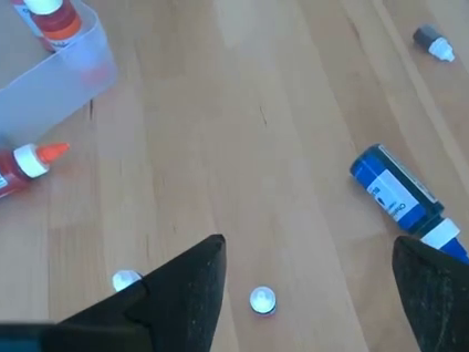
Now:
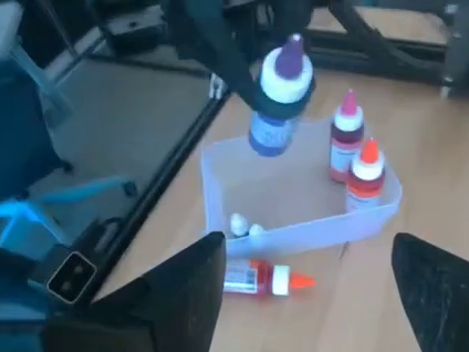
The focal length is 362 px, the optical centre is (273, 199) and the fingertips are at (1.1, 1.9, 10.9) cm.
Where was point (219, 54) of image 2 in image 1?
out of view
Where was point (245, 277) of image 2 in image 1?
out of view
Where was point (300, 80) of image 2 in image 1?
out of view
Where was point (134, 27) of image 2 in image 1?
out of view
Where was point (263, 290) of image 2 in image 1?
[15, 178]
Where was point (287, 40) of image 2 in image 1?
out of view
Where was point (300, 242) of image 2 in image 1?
[35, 117]
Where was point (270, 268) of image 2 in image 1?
[9, 154]
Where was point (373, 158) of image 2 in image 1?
out of view
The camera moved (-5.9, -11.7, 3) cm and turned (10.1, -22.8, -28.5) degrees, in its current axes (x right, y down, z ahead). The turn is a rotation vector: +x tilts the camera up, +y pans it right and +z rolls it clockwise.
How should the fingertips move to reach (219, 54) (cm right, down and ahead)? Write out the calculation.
In image 1: out of view, so can't triangulate
Depth by eye: about 21.2 cm
Right of the camera = (x - centre x) * depth / focal length = (219 - 273) * 21.2 / 362 = -3.2 cm
Down from the camera = (y - centre y) * depth / focal length = (54 - 199) * 21.2 / 362 = -8.5 cm
From the fingertips = (right, down, depth) - fingertips = (-3.2, -8.5, 21.2) - (1.1, 1.9, 10.9) = (-4.3, -10.4, 10.3) cm
Between the fingers? no
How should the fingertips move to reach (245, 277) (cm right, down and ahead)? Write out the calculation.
In image 1: out of view, so can't triangulate
Depth by eye: about 33.8 cm
Right of the camera = (x - centre x) * depth / focal length = (245 - 273) * 33.8 / 362 = -2.6 cm
Down from the camera = (y - centre y) * depth / focal length = (277 - 199) * 33.8 / 362 = 7.3 cm
From the fingertips = (right, down, depth) - fingertips = (-2.6, 7.3, 33.8) - (1.1, 1.9, 10.9) = (-3.7, 5.4, 22.9) cm
Between the fingers? no
